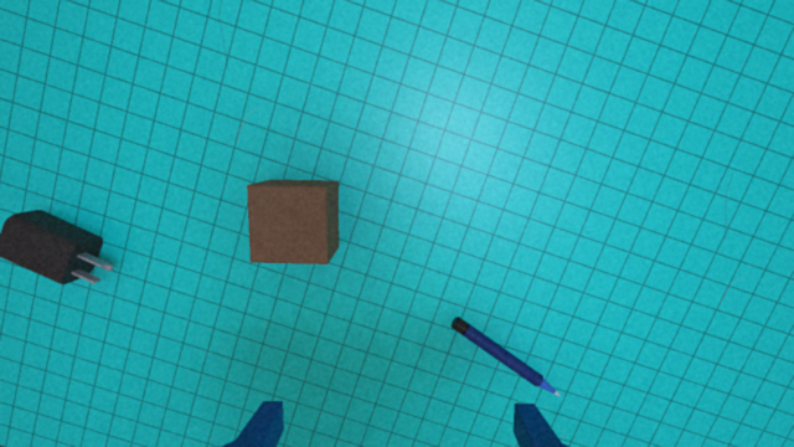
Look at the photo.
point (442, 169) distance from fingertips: 17 centimetres
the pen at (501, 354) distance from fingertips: 17 centimetres
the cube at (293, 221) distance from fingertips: 13 centimetres
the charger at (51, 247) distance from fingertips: 25 centimetres
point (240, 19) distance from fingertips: 25 centimetres
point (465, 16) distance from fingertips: 23 centimetres
